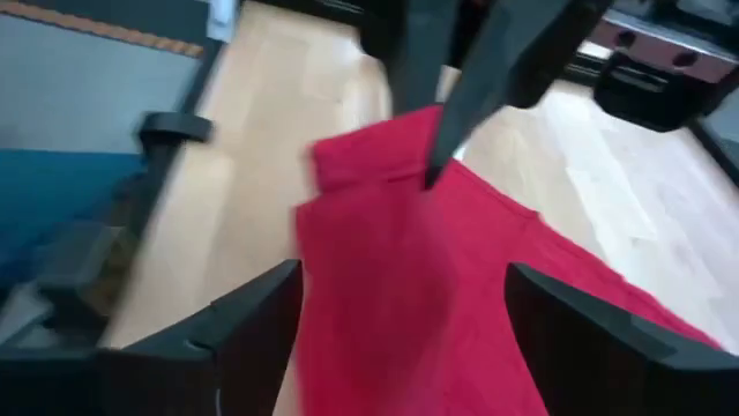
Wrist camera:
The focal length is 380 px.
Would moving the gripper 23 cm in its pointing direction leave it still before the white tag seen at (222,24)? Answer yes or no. yes
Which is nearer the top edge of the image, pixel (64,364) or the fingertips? the fingertips
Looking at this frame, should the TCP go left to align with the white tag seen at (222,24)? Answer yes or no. yes
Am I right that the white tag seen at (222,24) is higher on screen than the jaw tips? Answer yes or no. yes
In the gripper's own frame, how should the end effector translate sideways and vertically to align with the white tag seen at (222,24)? left: 17.5 cm, then up: 10.2 cm
